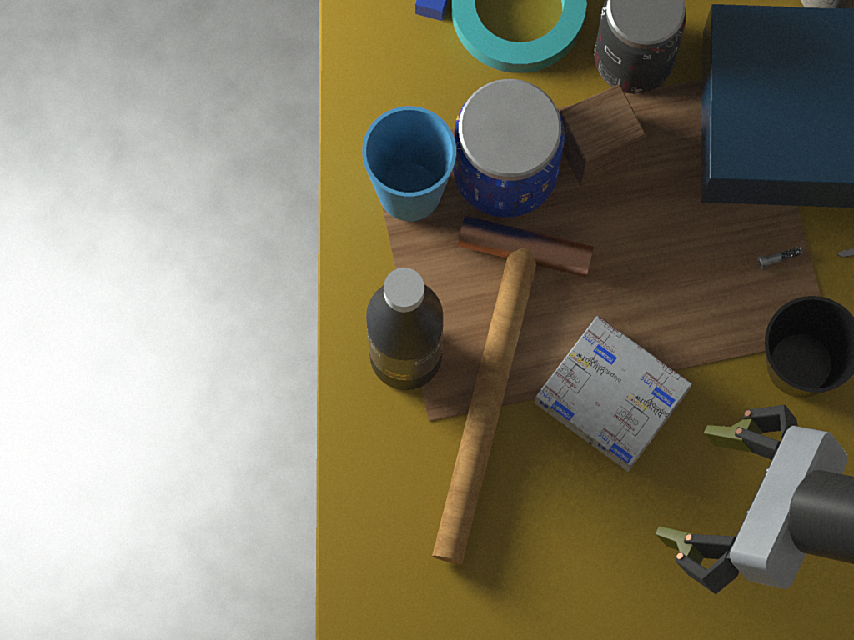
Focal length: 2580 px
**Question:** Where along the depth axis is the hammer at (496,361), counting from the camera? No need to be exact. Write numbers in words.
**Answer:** two hundred eleven centimetres

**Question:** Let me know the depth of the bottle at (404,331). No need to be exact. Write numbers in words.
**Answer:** one hundred ninety-seven centimetres

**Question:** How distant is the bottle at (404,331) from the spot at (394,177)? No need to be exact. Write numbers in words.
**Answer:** twenty-four centimetres

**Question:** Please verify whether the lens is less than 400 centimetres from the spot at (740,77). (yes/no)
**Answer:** yes

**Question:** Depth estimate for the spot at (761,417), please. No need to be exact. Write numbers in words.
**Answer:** one hundred eighty-three centimetres

